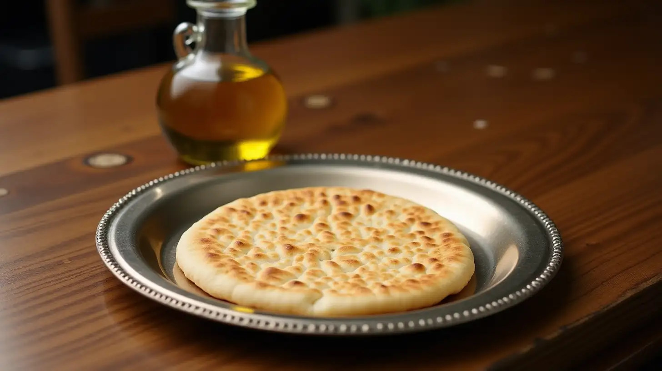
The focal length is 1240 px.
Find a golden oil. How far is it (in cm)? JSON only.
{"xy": [222, 114], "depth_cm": 96.2}
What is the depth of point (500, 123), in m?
1.146
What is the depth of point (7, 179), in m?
0.974
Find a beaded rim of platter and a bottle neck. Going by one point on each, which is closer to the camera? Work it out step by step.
Beaded rim of platter: at (347, 322), depth ≈ 70.4 cm
Bottle neck: at (222, 33), depth ≈ 96.9 cm
Comparison: 70.4 < 96.9
Answer: beaded rim of platter
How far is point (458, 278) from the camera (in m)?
0.772
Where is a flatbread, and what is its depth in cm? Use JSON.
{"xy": [325, 253], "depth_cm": 80.2}
